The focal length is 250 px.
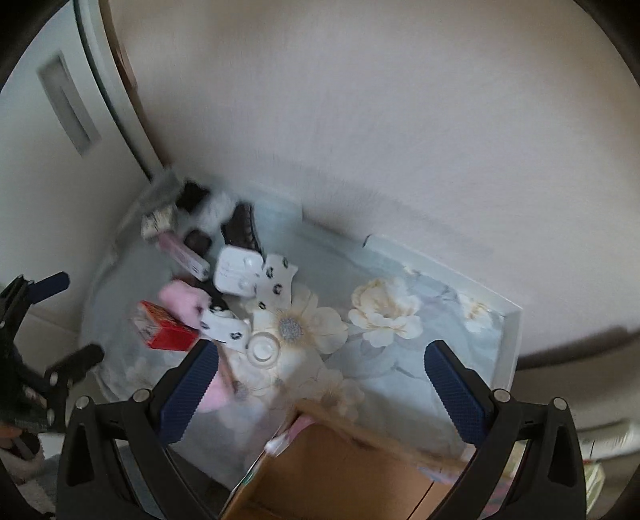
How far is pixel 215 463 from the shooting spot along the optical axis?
0.225m

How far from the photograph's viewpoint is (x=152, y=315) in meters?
0.217

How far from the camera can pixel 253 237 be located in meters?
0.340

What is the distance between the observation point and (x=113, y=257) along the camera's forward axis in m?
0.318

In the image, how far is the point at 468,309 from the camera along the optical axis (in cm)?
31.2

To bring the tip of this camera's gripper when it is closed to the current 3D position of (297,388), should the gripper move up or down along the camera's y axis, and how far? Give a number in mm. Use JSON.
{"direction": "down", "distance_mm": 105}

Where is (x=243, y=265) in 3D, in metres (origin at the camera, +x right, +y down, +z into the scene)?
(-0.103, -0.008, 0.324)

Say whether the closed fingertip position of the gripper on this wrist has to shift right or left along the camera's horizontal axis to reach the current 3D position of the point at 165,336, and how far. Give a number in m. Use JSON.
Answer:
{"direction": "left", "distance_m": 0.164}

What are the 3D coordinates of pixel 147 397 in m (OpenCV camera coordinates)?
(-0.060, 0.044, 0.062)

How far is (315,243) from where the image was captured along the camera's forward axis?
35.0 cm

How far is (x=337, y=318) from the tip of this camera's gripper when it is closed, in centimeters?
18.2

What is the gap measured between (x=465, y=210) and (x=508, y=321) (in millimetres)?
218

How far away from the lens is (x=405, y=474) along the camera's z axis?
21.2 centimetres

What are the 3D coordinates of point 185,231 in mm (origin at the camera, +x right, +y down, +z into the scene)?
(-212, -62, 345)

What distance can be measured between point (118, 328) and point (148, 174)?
0.933ft

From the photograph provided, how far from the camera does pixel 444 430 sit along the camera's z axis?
24.7 cm

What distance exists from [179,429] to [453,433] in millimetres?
337

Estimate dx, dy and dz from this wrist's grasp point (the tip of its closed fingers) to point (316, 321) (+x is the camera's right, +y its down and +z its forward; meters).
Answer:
(-0.004, 0.027, 0.177)

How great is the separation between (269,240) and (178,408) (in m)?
0.298

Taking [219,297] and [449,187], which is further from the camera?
[219,297]

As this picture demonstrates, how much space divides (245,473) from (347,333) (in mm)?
233

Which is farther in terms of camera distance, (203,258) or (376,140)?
(203,258)

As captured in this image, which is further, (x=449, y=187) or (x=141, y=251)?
(x=141, y=251)

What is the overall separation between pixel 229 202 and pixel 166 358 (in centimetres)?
25.0

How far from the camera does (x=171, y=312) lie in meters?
0.250
